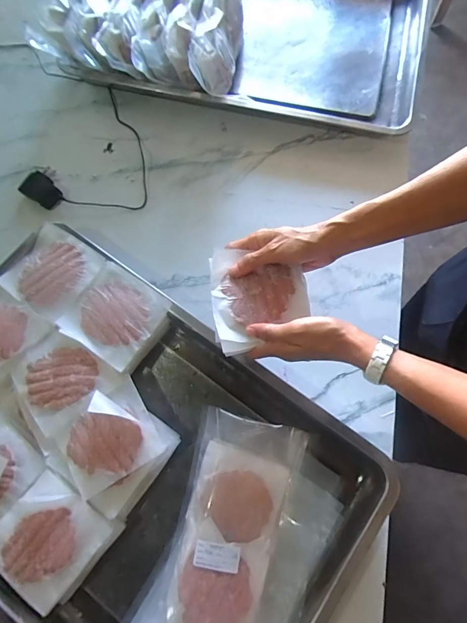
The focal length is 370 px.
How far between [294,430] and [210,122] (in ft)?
1.650

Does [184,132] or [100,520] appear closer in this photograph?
[100,520]

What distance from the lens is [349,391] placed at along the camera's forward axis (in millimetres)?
513

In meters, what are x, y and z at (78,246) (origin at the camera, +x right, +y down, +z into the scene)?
(-0.213, -0.091, 0.523)

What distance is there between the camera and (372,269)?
54.9 centimetres

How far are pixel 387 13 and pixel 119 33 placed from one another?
0.483 metres

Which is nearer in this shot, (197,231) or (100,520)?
(100,520)

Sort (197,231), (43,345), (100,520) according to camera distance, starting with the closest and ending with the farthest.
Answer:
(100,520)
(43,345)
(197,231)

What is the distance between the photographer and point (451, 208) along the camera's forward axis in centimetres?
35.4

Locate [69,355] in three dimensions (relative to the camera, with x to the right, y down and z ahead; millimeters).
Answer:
(-211, 57, 497)

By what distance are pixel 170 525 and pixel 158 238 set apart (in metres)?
0.390

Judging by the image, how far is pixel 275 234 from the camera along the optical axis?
40.4 cm

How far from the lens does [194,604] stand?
41.4 centimetres

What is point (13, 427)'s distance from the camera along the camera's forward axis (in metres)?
0.490

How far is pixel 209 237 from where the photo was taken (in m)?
0.573

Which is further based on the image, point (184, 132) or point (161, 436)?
point (184, 132)

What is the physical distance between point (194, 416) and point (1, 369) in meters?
0.257

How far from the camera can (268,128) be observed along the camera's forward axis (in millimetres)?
604

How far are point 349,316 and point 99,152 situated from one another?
1.556 ft

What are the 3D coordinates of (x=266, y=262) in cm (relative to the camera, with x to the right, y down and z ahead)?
(3.7, -5.4, 40.8)

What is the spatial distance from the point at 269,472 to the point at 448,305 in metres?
0.303

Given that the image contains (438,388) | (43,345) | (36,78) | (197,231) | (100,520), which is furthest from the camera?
(36,78)

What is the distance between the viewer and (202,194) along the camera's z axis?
58.9 centimetres
